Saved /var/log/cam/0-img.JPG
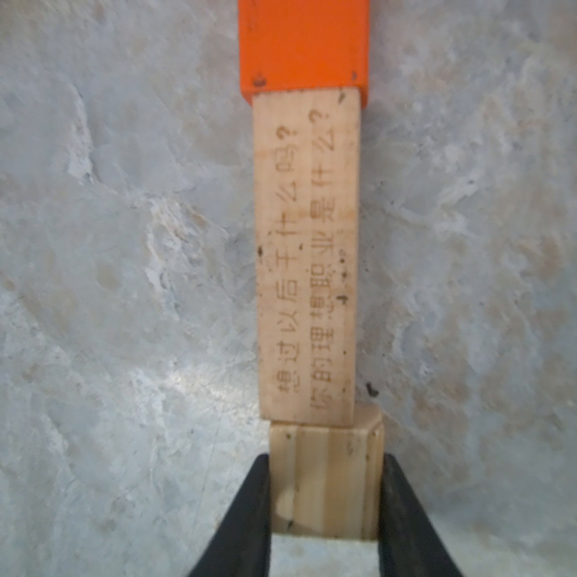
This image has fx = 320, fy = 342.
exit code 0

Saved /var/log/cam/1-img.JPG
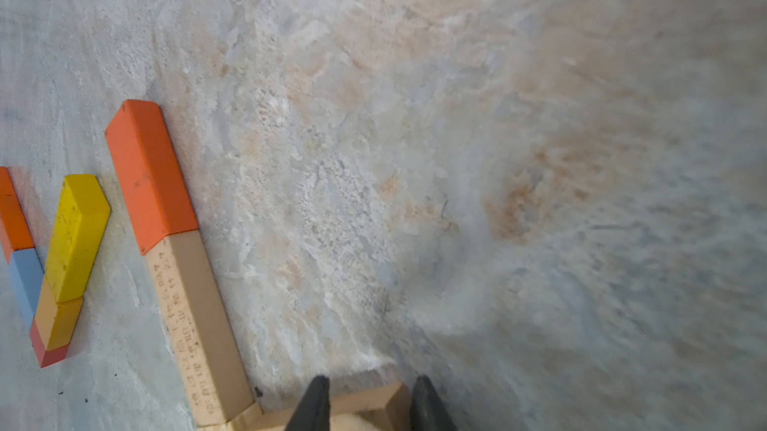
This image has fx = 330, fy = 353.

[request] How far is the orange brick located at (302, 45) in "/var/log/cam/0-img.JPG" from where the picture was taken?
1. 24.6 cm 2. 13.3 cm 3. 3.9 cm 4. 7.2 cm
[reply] 4
